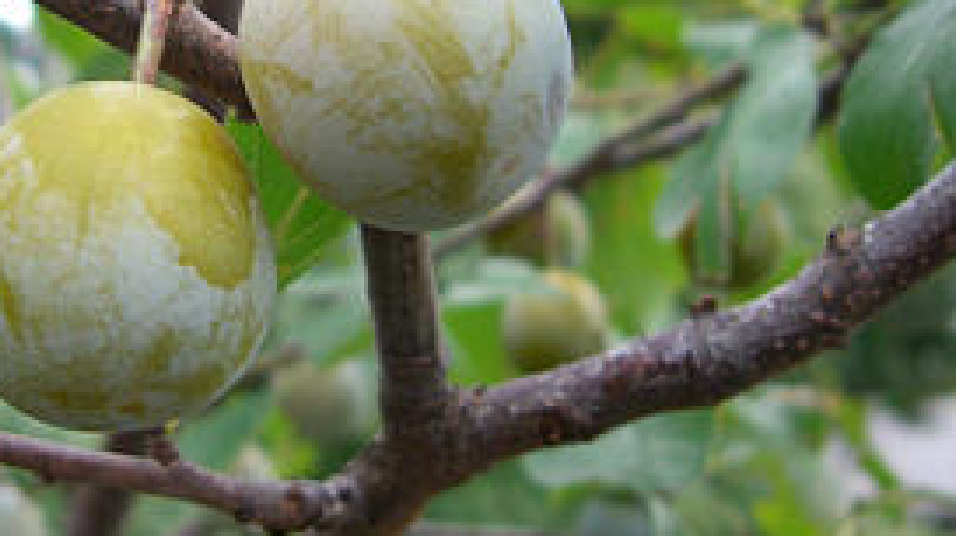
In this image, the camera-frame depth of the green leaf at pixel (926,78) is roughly 23.7 cm.
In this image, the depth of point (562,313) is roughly 32.7 cm.
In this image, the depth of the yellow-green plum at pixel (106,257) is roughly 18.1 cm.
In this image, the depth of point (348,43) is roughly 17.9 cm.
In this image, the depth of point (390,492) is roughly 22.2 cm.
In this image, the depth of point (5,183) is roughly 18.4 cm.
